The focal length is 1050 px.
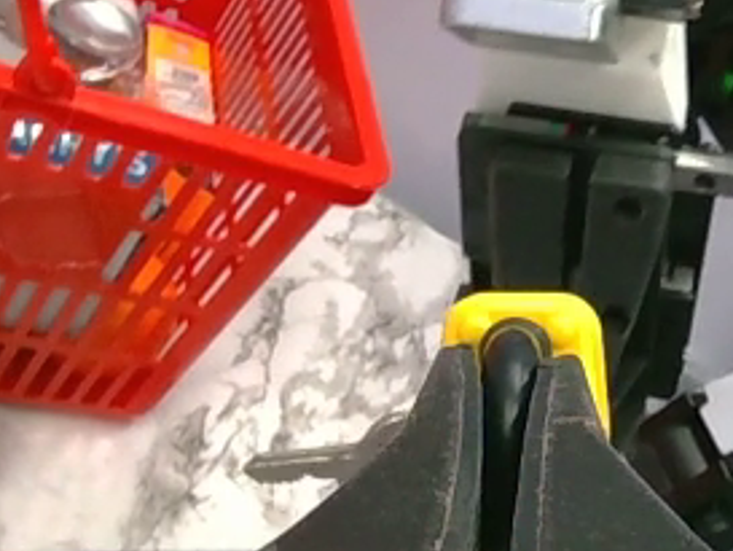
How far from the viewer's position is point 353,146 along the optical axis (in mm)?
501

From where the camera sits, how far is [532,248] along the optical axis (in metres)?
0.288

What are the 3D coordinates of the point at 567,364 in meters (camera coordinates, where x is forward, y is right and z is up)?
(0.133, 0.026, -0.011)

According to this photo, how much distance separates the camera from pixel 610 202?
0.273 meters

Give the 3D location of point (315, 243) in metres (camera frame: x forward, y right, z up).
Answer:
(0.813, -0.036, 0.025)

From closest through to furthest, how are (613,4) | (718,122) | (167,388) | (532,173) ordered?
(613,4), (532,173), (718,122), (167,388)

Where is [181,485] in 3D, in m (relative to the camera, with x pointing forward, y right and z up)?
(0.613, -0.100, -0.116)

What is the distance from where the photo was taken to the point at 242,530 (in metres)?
0.611

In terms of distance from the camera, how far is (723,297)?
0.915 m

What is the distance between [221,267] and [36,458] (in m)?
0.156

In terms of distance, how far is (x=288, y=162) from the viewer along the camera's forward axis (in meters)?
0.458

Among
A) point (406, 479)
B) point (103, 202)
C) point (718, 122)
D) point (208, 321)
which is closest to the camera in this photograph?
point (406, 479)

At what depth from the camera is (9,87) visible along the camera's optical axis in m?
0.409

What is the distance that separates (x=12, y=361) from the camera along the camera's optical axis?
0.565 metres

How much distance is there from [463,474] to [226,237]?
41.2cm

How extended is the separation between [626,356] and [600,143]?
0.229 ft

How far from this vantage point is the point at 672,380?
1.095ft

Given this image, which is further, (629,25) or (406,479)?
(629,25)

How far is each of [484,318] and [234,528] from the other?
0.476 metres

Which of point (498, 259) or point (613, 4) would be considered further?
point (498, 259)

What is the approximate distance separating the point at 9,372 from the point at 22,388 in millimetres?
11

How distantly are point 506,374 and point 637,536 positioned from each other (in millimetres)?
49
